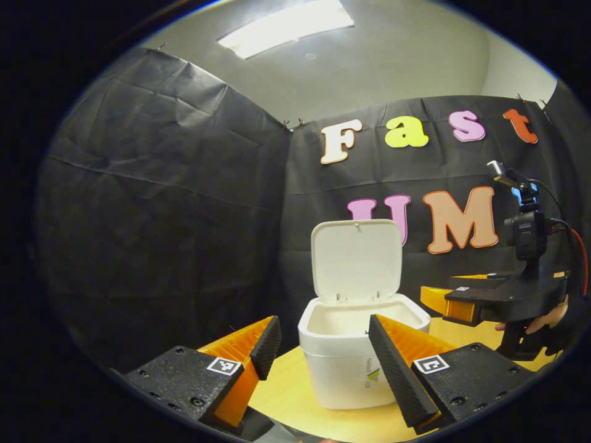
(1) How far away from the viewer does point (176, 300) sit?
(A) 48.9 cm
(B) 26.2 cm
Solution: A
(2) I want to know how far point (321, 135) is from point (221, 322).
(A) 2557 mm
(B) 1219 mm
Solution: B
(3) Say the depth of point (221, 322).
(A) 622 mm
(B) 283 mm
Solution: A
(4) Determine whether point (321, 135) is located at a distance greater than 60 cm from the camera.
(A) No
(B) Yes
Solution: B
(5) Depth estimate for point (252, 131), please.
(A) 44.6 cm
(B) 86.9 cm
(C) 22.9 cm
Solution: B
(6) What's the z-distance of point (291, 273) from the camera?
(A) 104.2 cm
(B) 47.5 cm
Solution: A
